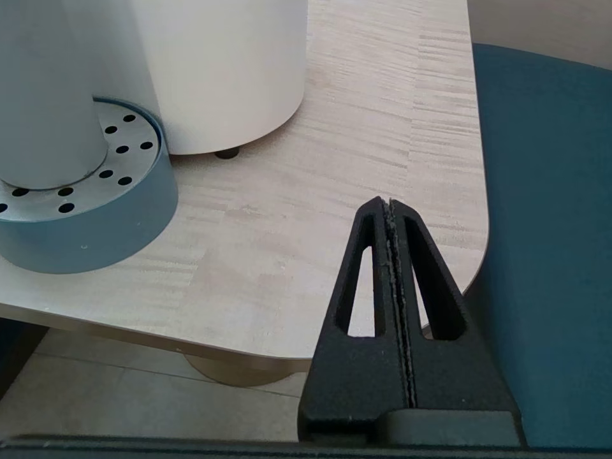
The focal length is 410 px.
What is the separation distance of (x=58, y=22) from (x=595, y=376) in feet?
2.19

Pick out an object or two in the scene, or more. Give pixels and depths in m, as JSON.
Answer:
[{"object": "tray", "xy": [72, 222], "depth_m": 0.242}, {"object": "cup", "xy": [21, 95], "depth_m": 0.210}]

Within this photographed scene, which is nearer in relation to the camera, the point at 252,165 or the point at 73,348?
the point at 252,165

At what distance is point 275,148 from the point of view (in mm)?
354

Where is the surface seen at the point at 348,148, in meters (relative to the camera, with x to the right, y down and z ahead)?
(0.037, -0.071, 0.355)

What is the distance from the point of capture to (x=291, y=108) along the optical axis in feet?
1.17

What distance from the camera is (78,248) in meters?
0.26

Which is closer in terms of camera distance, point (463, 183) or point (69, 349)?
point (463, 183)

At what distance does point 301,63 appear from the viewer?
34.7 cm

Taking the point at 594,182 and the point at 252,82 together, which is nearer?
the point at 252,82

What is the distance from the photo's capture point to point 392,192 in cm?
32.2

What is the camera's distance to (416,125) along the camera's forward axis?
37.9 cm

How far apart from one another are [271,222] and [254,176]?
51mm

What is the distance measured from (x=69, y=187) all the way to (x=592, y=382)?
626 mm

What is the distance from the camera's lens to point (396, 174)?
1.101 feet

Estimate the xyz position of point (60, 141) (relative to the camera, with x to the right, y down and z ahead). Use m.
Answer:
(-0.135, -0.049, 0.237)

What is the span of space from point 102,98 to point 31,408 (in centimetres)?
97.4

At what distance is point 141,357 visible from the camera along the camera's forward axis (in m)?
1.06
